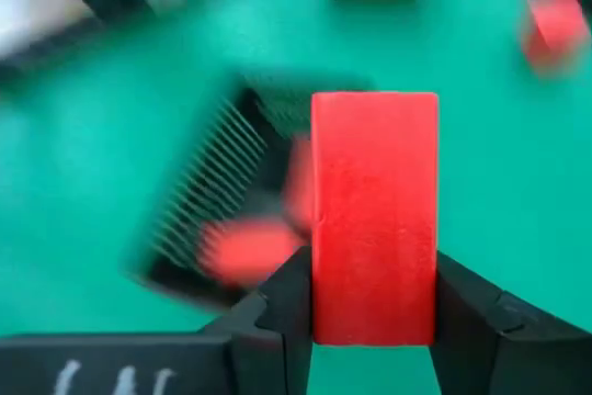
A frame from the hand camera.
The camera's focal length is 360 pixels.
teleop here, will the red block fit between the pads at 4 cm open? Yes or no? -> Yes.
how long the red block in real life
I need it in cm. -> 6 cm.
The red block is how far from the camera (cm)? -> 8 cm.
